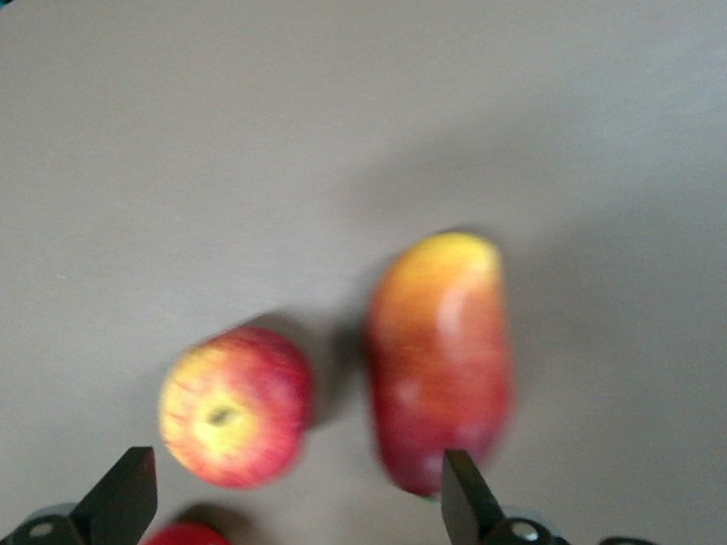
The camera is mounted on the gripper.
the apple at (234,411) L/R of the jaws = left
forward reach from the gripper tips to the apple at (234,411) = 4.6 cm
